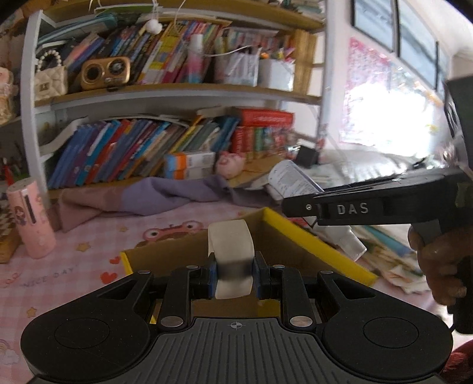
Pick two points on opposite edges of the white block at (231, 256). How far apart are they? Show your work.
Actual size ~ 5.2 cm
Endpoints: (227, 221), (237, 297)
Size in pixels = sqrt((237 - 227)**2 + (297 - 221)**2) = 77 px
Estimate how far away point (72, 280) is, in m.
0.31
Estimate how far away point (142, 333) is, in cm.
5.2
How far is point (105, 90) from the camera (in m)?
0.44
